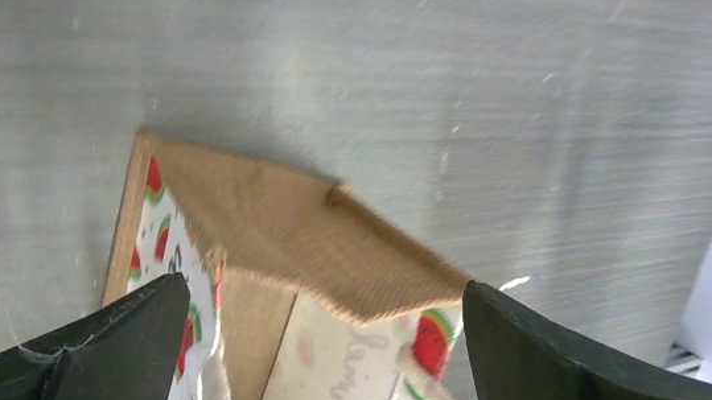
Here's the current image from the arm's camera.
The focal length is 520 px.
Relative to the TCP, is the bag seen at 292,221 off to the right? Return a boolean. false
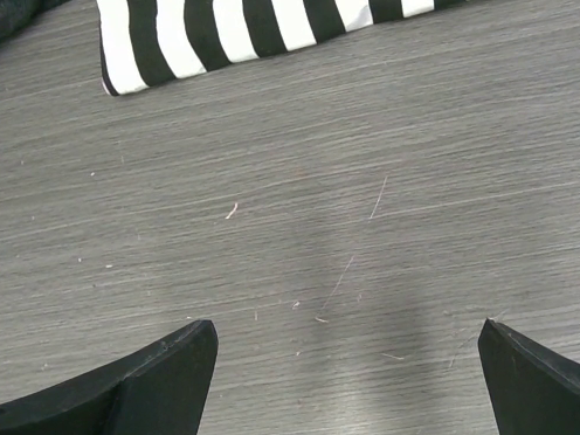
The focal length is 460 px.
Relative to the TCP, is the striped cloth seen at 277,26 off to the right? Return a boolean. false
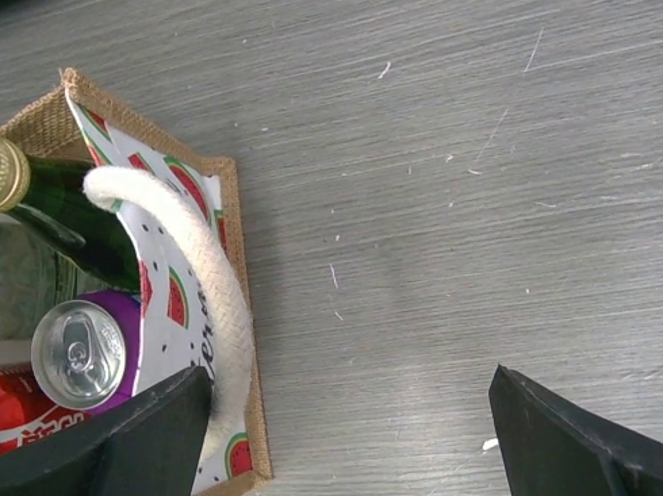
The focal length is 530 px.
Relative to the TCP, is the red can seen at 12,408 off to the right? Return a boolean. false
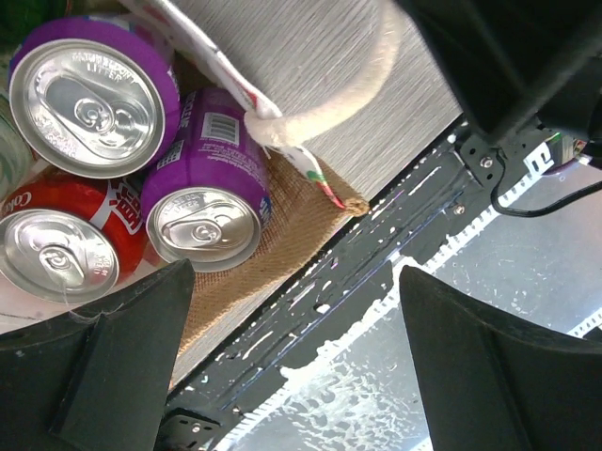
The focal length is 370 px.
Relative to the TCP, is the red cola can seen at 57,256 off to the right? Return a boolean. false
